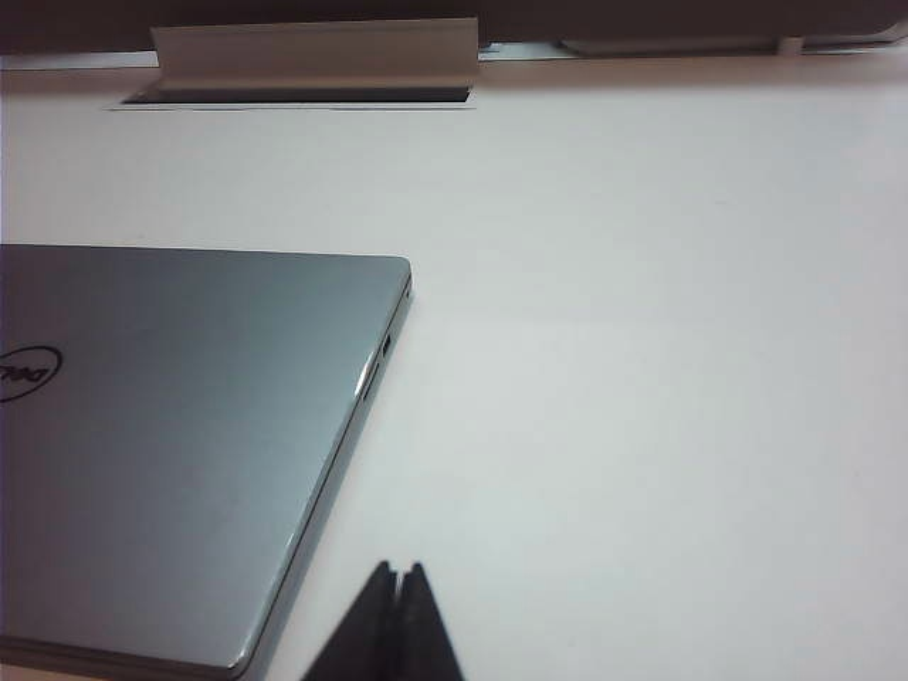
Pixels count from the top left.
What's the along-axis gap between the gripper tips and the round logo?
Options: 0.116 m | 0.176 m
0.176 m
Relative to the hand, does the round logo fall on the left or right?
Options: right | left
left
